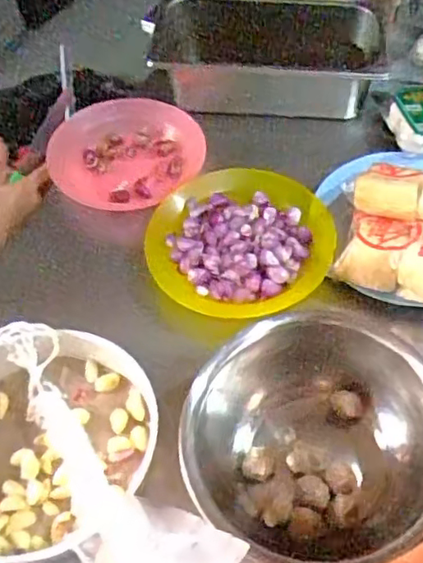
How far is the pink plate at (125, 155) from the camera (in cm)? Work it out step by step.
Edge pixels: (46, 154), (206, 154)
Actual span ≈ 21.5 cm
Span in pixels = 206 − 46 = 160 px
Focal length ≈ 610 px
Depth = focal length × actual span ÷ span in pixels = 610 × 21.5 ÷ 160 = 82.0 cm
